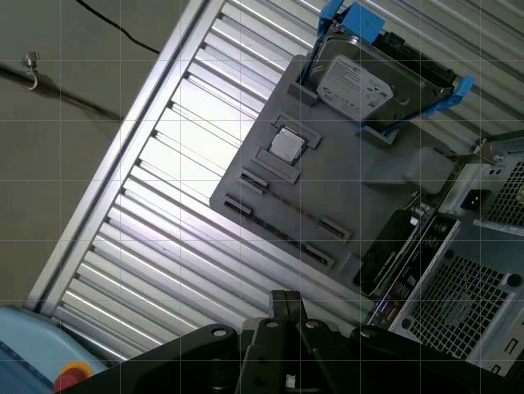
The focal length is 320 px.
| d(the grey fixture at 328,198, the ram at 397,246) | 3.9 inches. |
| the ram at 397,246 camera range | 12.3 inches. |
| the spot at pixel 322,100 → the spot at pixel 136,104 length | 8.5 inches. |
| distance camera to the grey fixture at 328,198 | 14.9 inches. |
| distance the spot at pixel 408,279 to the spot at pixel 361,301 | 2.6 inches. |
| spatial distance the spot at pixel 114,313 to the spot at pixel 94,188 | 6.1 inches. |
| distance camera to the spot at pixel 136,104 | 14.9 inches. |
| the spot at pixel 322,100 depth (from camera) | 14.1 inches. |
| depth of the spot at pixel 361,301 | 15.6 inches. |
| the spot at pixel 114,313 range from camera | 15.6 inches. |
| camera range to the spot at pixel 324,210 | 15.0 inches. |
